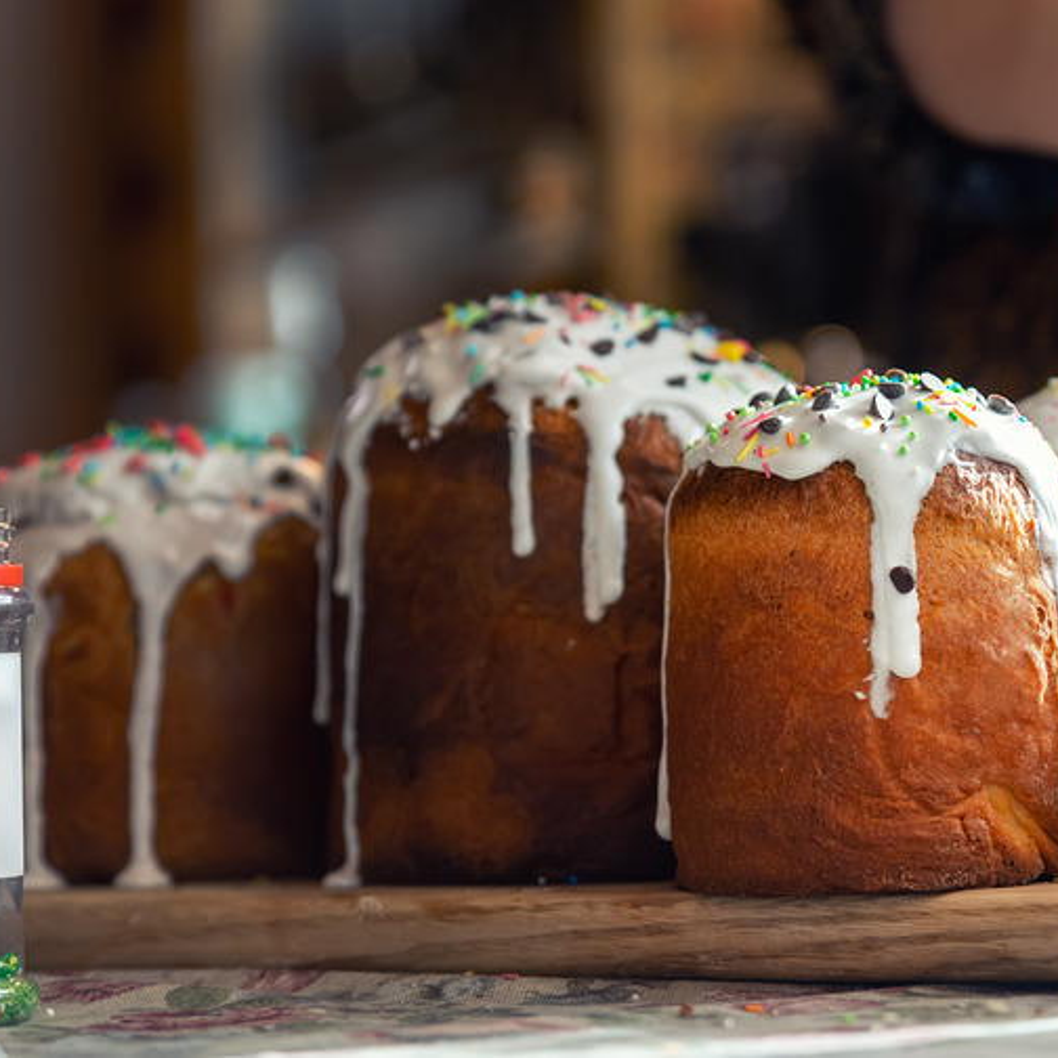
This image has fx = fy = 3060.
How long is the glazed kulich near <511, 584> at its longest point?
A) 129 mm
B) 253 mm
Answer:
A
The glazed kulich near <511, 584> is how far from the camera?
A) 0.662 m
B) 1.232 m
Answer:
A
